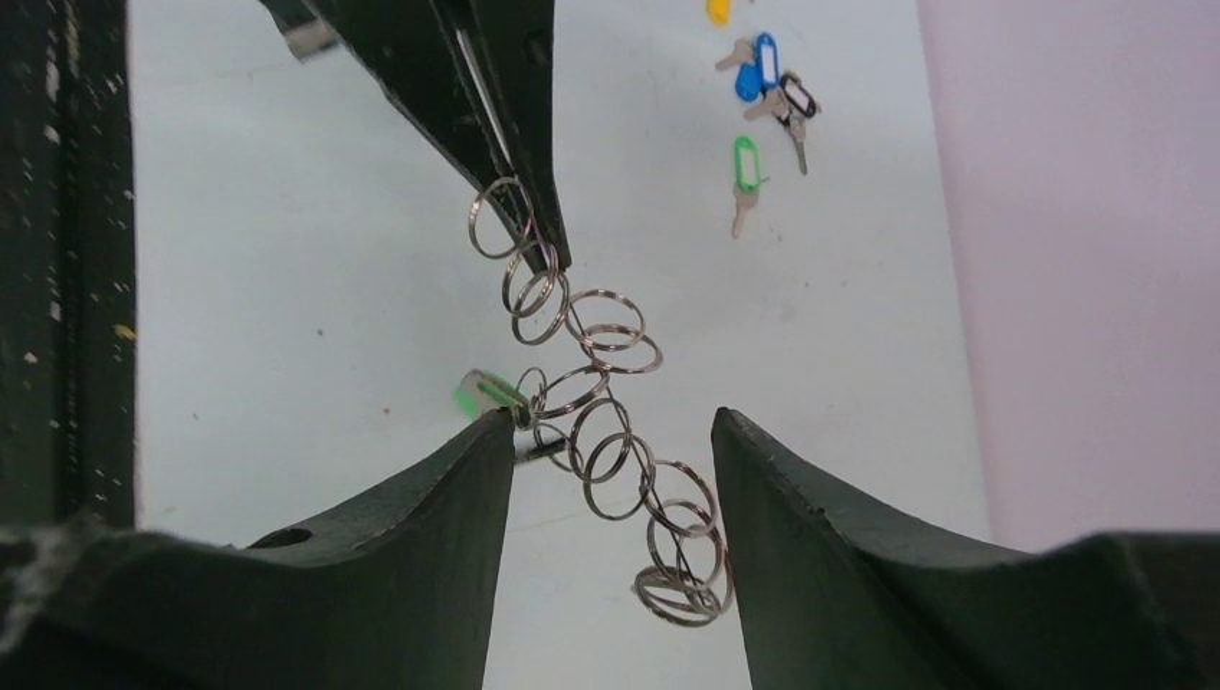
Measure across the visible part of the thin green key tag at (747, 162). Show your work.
Real span: about 4.8 cm
Edges: (743, 135), (752, 192)
Span in pixels = sqrt((752 - 743)^2 + (192 - 135)^2) = 58 px
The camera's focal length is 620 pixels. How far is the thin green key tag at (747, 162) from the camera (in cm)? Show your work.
Depth = focal length * real span / span in pixels = 620 * 4.8 / 58 = 51.3 cm
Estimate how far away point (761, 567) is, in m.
0.097
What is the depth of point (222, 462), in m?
0.285
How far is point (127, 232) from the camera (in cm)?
27.8
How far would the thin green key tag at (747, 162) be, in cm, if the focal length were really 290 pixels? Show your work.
Depth = focal length * real span / span in pixels = 290 * 4.8 / 58 = 24.0 cm
